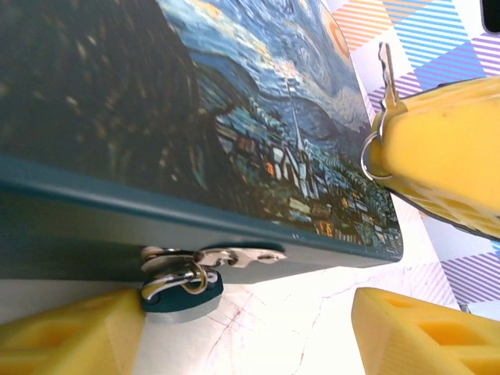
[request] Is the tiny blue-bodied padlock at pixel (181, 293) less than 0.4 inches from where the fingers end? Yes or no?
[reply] no
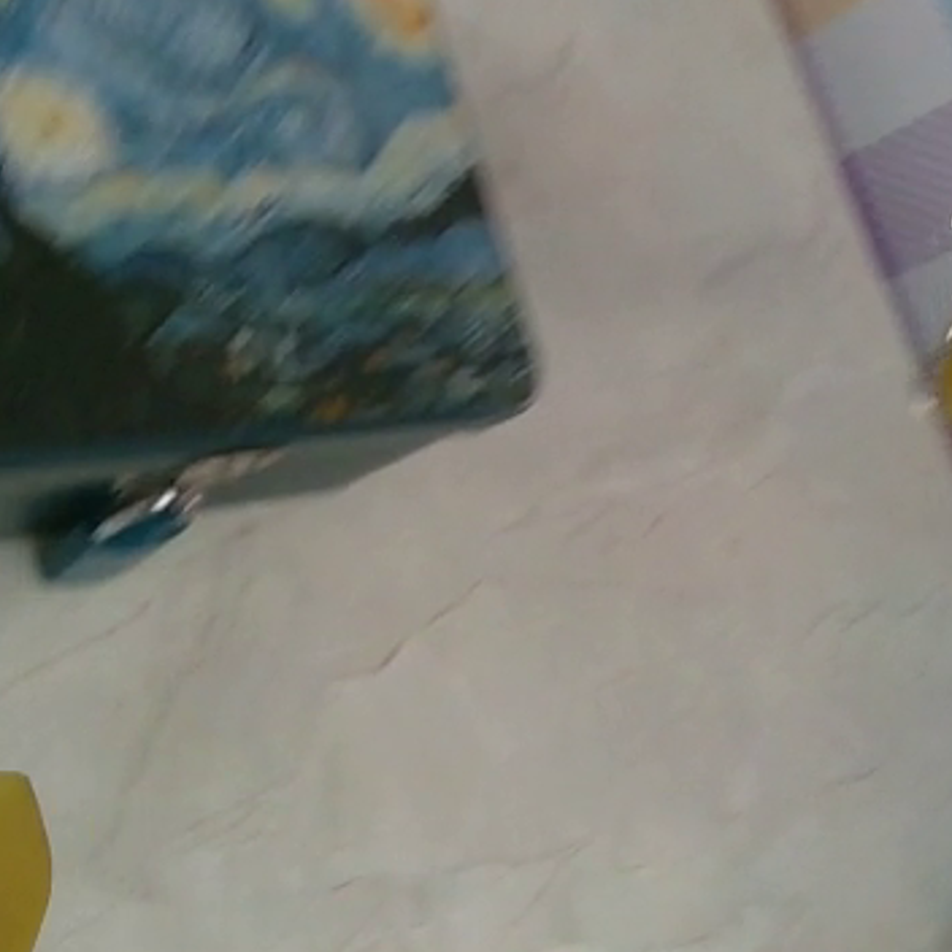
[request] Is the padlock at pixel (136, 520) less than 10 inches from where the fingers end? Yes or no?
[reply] yes
